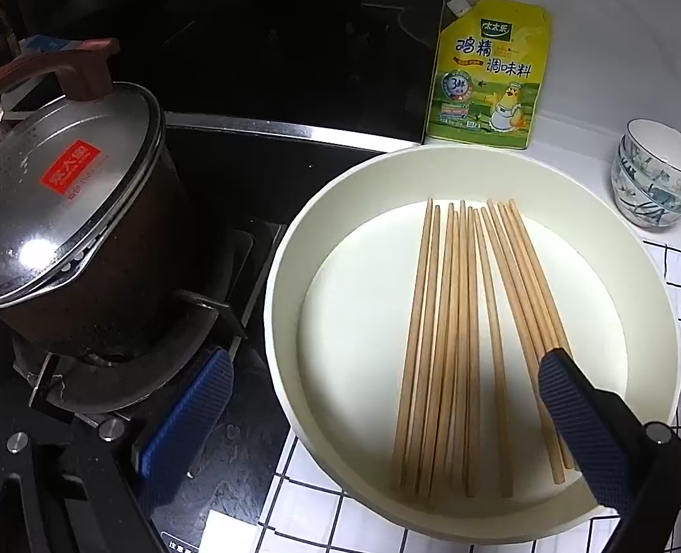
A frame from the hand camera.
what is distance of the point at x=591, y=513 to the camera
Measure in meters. Estimated at 0.144m.
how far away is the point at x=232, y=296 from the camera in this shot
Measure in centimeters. I'd estimate 30.8cm.
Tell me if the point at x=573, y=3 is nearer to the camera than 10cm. No.
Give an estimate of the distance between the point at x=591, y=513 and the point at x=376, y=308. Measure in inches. Around 7.9in.
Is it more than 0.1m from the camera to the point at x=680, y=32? Yes.
